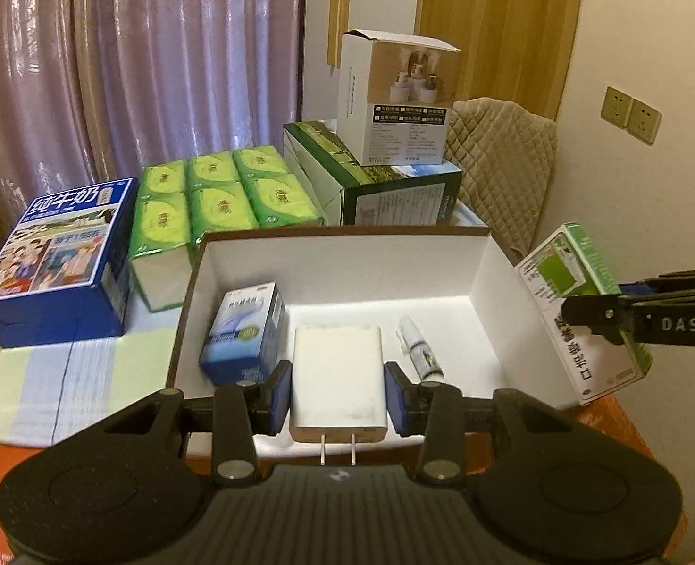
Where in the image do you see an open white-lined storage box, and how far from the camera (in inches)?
485,285, 16.7 inches
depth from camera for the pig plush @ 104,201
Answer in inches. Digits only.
not in the image
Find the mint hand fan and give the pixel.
mint hand fan not found
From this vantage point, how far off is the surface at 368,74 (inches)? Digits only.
14.9
